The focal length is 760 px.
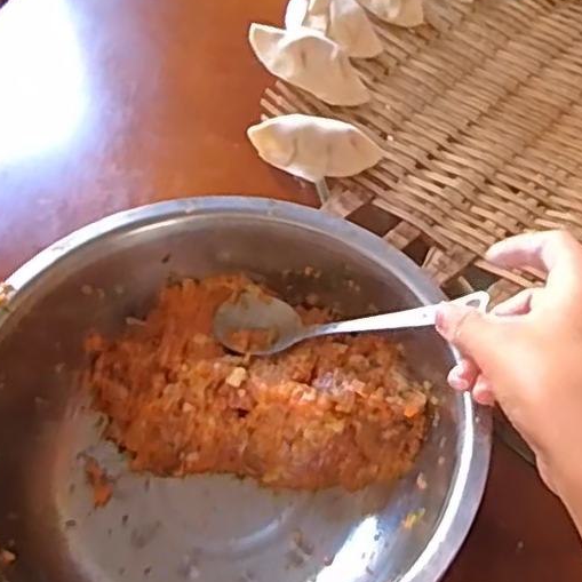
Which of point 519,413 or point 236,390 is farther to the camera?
point 236,390

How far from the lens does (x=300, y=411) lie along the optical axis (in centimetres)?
37.8

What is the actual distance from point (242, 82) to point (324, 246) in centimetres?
25.3

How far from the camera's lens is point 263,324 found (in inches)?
16.50

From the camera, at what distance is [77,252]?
383 mm

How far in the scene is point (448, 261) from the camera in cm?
41.1

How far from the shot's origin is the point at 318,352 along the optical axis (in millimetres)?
404

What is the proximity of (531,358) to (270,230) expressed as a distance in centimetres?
17.6

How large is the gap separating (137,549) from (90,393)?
0.289ft

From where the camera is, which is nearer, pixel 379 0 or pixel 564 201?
pixel 564 201

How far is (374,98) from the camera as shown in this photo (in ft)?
1.622

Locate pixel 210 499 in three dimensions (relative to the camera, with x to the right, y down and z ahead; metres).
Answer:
(-0.041, 0.107, 0.392)

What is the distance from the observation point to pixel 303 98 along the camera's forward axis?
0.479m

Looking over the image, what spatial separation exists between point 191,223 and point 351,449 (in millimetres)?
143

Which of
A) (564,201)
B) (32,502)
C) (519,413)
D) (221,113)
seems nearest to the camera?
(519,413)

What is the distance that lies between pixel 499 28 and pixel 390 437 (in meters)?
0.333

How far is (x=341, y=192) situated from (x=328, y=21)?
0.145 metres

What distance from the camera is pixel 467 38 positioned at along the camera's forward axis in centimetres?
54.6

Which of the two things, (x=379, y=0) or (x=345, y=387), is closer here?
(x=345, y=387)

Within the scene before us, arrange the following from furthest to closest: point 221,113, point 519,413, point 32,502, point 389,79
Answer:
point 221,113, point 389,79, point 32,502, point 519,413

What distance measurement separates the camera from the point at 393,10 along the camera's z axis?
539 millimetres

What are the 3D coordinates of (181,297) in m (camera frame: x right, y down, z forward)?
(-0.060, 0.004, 0.425)

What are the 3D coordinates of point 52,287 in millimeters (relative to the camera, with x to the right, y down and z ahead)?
(-116, -1, 379)
